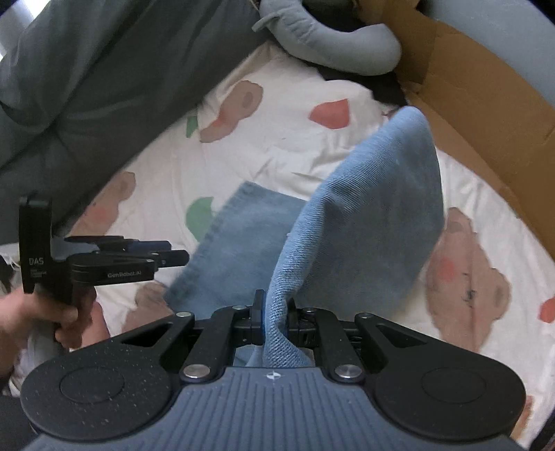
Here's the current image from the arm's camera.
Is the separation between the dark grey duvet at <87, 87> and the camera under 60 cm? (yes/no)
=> yes
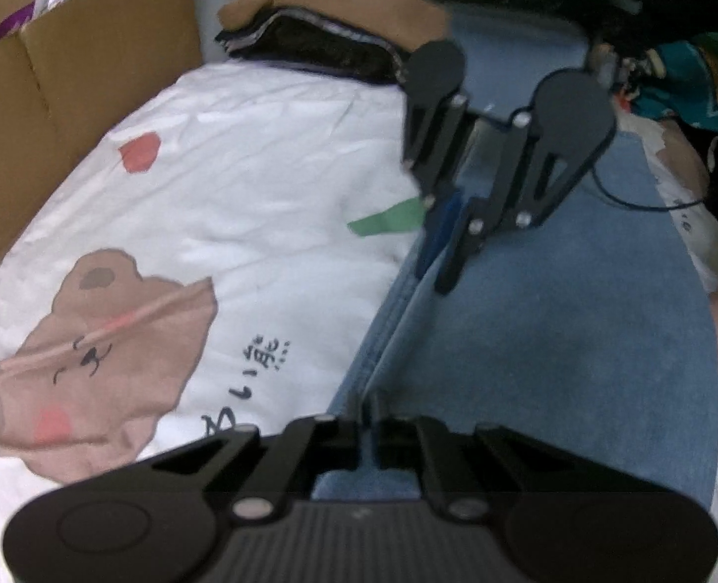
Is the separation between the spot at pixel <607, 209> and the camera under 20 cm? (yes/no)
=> no
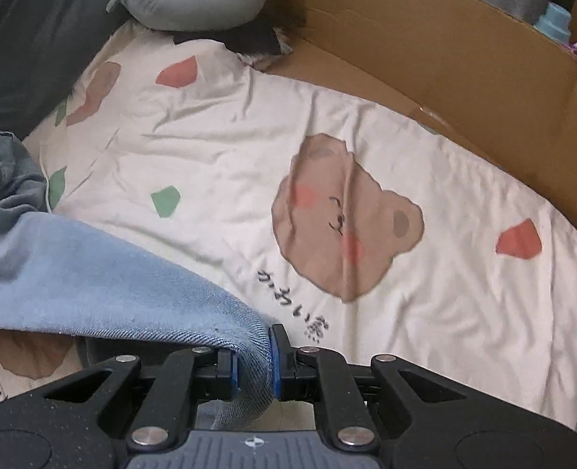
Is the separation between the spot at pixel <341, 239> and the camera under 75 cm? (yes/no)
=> yes
